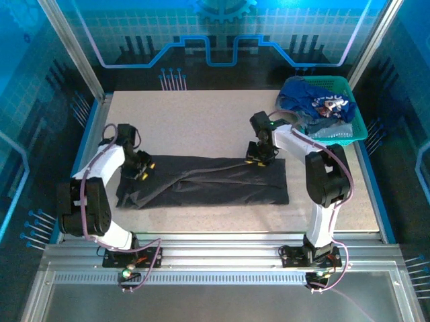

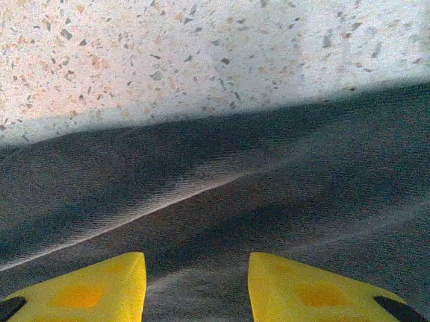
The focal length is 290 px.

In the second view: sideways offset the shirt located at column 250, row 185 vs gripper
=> 22 mm right.
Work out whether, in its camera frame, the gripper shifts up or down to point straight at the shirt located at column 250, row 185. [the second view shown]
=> Up.
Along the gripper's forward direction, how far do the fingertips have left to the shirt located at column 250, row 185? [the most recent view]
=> 32 mm.
